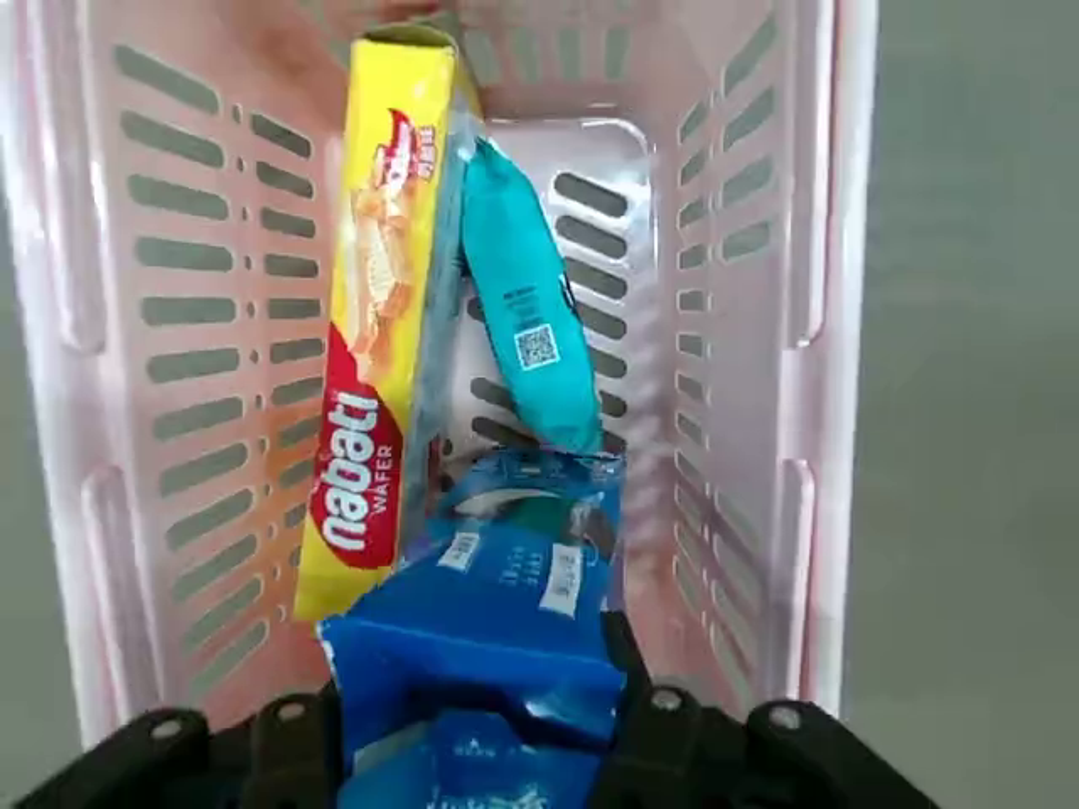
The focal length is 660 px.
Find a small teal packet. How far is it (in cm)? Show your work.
Position in the image: (525, 322)
Opposite edges: (477, 141), (572, 452)
Apparent size = sqrt((572 - 477)^2 + (452 - 141)^2) = 325 px
Actual size ≈ 12.4 cm
Distance from the camera = focal length * actual size / apparent size = 660 * 12.4 / 325 = 25.2 cm
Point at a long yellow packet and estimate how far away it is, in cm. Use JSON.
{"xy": [385, 373], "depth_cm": 21.1}
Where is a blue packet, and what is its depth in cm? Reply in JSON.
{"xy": [491, 648], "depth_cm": 12.1}
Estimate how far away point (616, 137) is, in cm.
28.5
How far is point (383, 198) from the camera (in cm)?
20.2
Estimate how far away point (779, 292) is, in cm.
16.3
